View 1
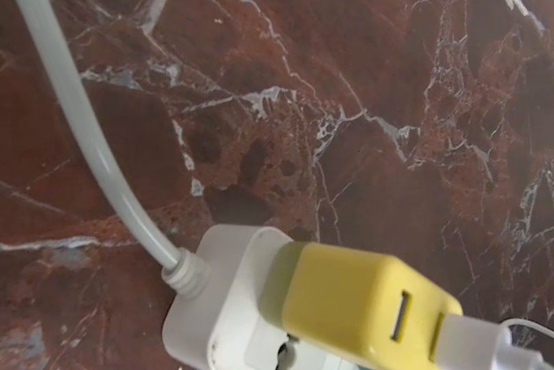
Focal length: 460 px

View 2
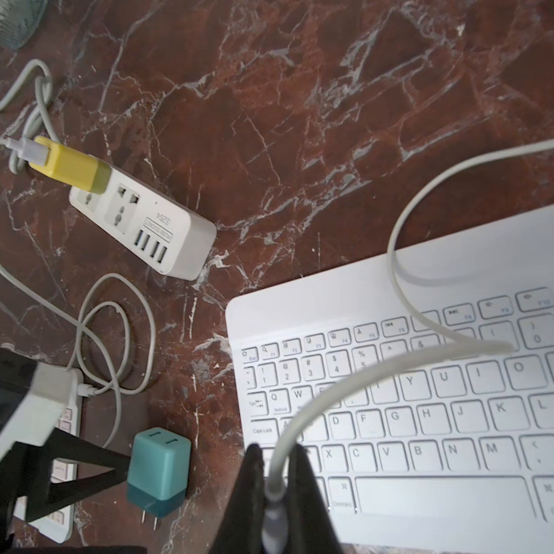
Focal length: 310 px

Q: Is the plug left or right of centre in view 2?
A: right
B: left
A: B
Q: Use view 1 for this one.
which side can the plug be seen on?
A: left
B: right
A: B
